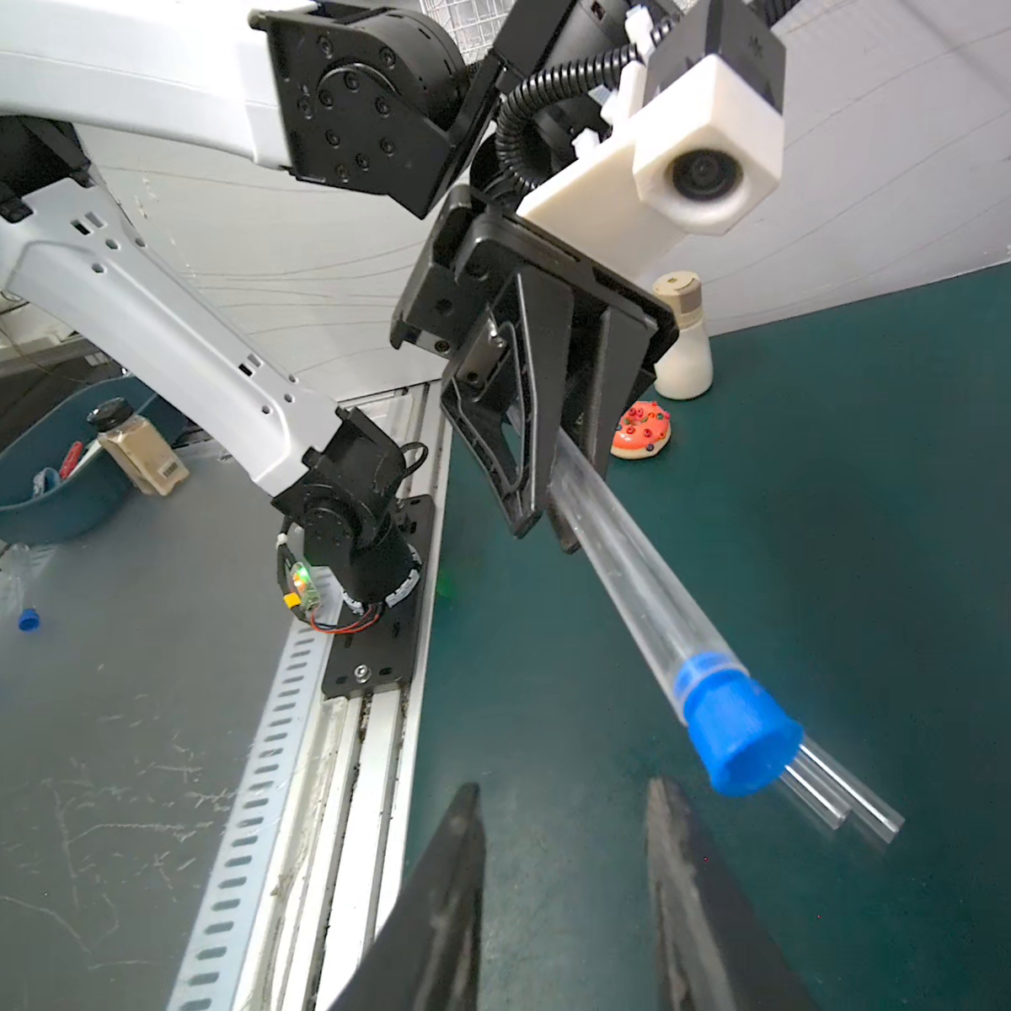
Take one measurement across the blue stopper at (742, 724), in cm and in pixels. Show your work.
Physical size ≈ 1.6 cm
Opposite edges: (703, 763), (771, 697)
Apparent size = √((771 − 703)² + (763 − 697)²) = 95 px
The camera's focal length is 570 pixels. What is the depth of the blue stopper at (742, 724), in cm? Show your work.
Depth = focal length × physical size / apparent size = 570 × 1.6 / 95 = 9.6 cm
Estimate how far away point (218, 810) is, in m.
0.393
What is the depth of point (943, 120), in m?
0.588
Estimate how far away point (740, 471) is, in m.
0.534
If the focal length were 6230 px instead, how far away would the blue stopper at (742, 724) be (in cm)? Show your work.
Depth = focal length × physical size / apparent size = 6230 × 1.6 / 95 = 104.9 cm
